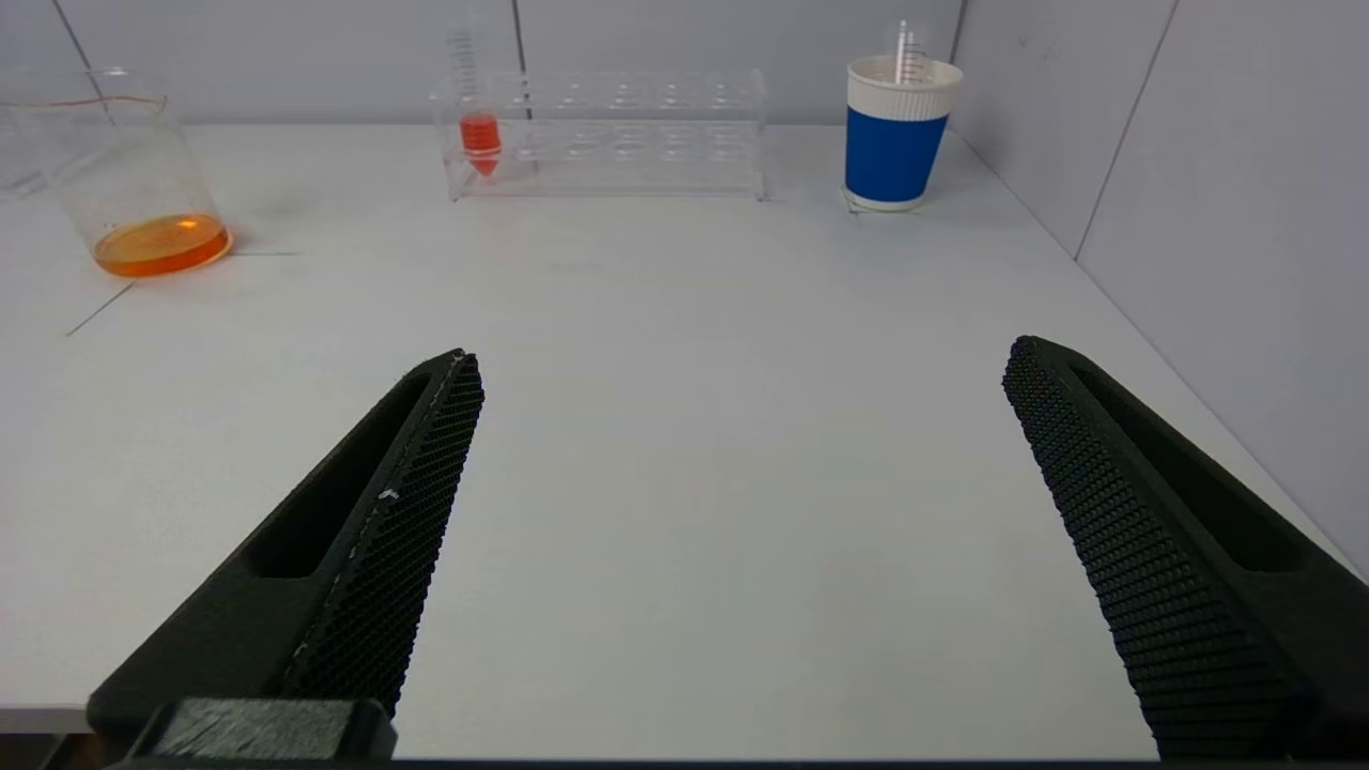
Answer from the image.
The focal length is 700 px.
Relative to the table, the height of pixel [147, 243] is 0.023 m.
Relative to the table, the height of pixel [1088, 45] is 0.113 m.
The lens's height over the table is 0.212 m.
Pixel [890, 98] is 0.082 m above the table.
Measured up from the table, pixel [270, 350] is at 0.000 m.
